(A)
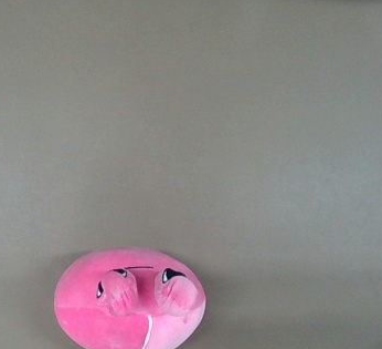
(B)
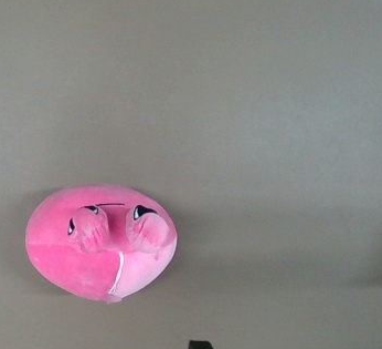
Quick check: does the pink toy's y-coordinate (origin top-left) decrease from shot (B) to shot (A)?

no

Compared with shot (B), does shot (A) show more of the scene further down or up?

up

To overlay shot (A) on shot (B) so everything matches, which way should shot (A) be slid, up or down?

up

